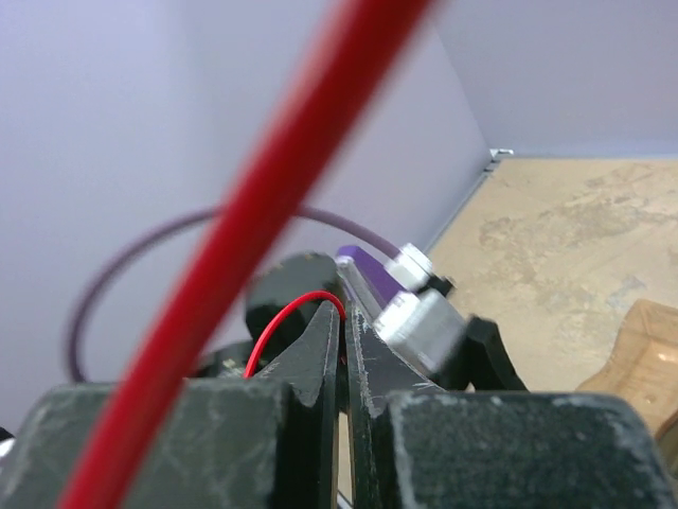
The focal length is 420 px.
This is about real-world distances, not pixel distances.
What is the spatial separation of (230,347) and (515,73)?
72.2 centimetres

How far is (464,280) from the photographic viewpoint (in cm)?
72.4

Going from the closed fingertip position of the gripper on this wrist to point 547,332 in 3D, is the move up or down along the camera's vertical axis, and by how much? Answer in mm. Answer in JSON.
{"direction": "down", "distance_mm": 81}

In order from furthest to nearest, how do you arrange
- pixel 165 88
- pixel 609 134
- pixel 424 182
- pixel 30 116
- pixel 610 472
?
pixel 424 182, pixel 609 134, pixel 165 88, pixel 30 116, pixel 610 472

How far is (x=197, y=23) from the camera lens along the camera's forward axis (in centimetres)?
56.8

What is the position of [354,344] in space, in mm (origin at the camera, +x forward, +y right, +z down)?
(100, 2, 20)

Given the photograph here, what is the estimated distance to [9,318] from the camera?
51.7 cm

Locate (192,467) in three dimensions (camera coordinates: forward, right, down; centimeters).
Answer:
(3.0, -1.1, 1.5)

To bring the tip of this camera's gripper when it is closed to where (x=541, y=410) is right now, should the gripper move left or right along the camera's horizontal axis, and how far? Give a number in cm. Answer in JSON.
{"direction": "right", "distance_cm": 1.6}

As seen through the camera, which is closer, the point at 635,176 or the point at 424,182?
the point at 635,176

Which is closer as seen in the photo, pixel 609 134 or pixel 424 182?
pixel 609 134

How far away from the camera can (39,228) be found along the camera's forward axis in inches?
20.28

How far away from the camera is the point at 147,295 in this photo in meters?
0.603

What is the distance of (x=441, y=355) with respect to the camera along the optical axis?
211 mm

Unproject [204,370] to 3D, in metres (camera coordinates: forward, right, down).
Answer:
(0.327, -0.112, 0.086)

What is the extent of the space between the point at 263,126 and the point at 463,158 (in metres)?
0.474

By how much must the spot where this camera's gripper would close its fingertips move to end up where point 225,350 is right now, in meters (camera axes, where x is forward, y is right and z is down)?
(0.186, -0.097, 0.054)

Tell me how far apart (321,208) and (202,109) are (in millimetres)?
250

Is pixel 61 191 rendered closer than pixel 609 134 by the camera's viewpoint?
Yes

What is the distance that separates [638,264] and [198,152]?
637 millimetres

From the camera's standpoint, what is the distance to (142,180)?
56.9 cm

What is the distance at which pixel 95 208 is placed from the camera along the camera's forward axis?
545 millimetres

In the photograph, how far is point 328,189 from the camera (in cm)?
74.1

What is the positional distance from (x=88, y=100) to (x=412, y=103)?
549 millimetres

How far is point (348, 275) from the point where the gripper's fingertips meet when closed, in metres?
0.466

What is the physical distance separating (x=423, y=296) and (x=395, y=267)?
0.082 feet

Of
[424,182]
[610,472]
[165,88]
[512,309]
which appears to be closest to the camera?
[610,472]
